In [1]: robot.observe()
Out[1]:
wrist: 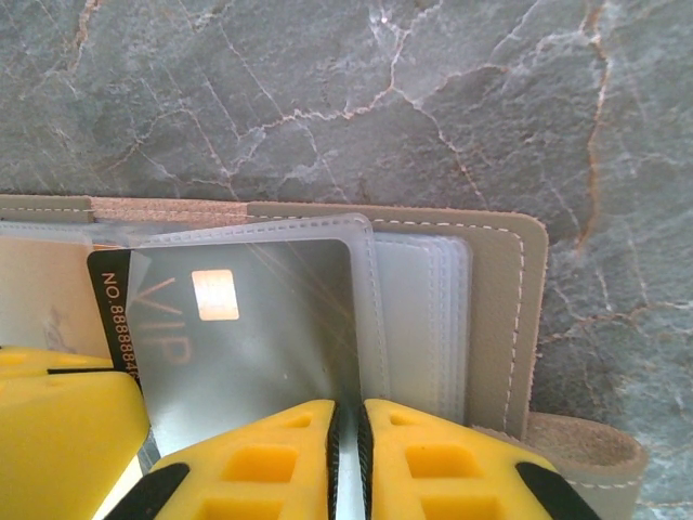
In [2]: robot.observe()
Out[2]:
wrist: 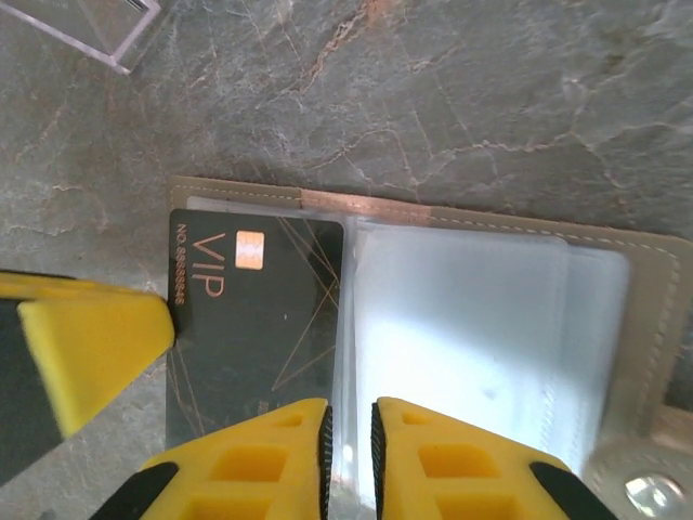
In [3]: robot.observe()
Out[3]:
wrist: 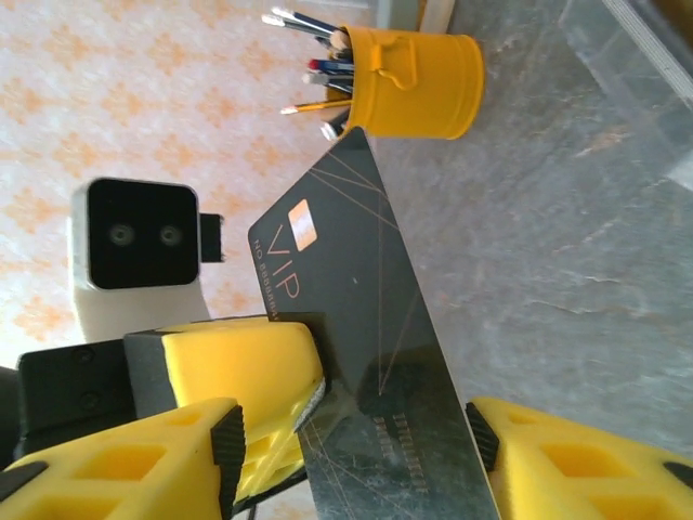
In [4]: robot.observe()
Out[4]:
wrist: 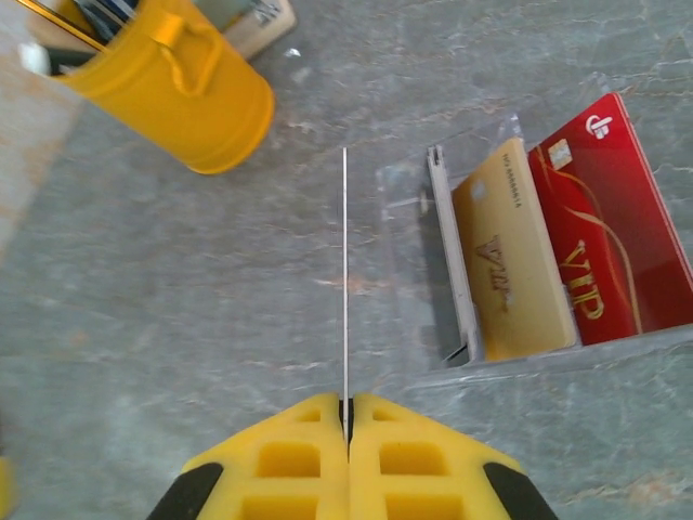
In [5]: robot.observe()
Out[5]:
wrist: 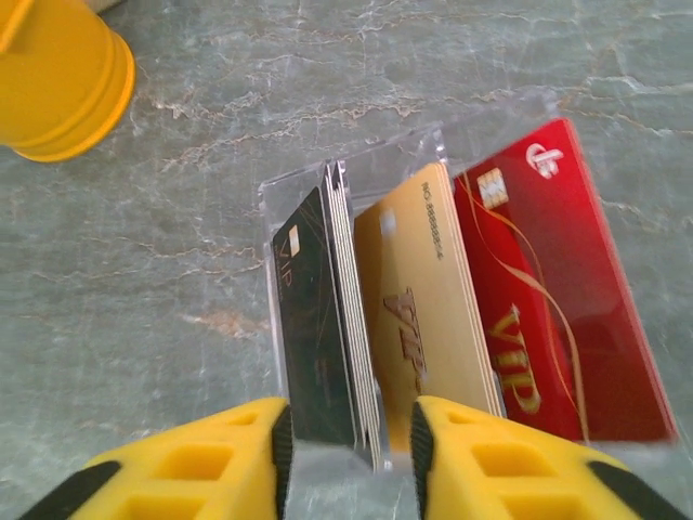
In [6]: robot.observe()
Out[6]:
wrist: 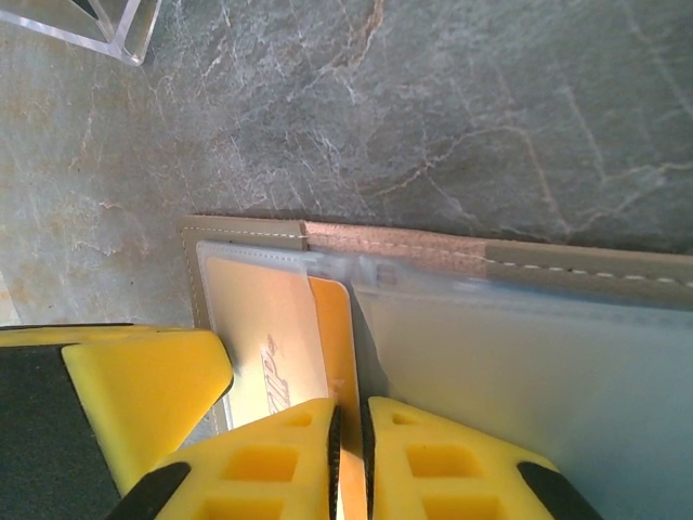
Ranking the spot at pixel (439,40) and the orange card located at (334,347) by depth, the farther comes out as the orange card located at (334,347).
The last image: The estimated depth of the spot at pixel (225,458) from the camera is 65 millimetres.
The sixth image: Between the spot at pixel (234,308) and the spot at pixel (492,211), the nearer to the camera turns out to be the spot at pixel (492,211).
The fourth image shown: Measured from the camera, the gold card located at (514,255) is 167 millimetres away.
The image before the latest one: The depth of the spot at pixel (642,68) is 185 millimetres.
